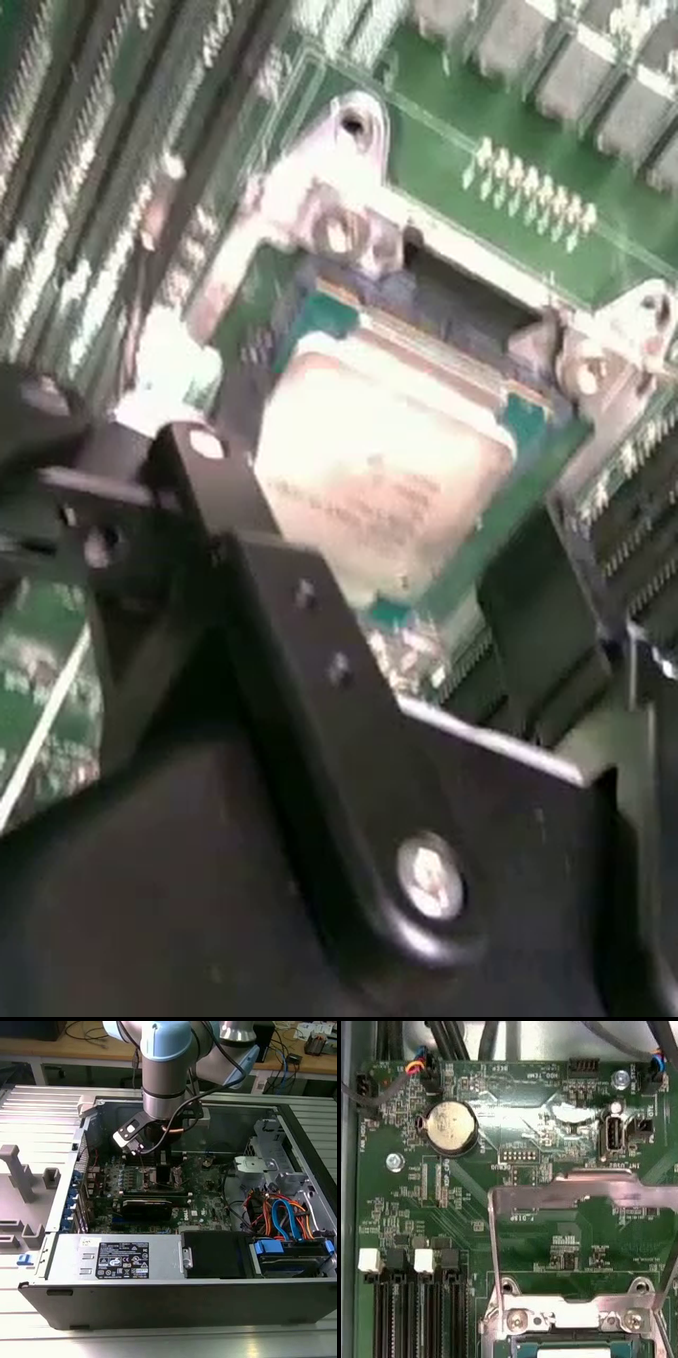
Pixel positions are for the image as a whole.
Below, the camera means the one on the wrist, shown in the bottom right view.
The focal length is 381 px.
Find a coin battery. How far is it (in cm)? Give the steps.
Position in the image: (449, 1125)
Opposite edges: (431, 1107), (471, 1147)
Apparent size = sqrt((471 - 431)**2 + (1147 - 1107)**2) = 57 px
Physical size ~ 2.3 cm
Depth = focal length * physical size / apparent size = 381 * 2.3 / 57 = 15.4 cm
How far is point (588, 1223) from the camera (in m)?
0.158
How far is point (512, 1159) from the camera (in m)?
0.159
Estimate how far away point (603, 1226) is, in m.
0.158
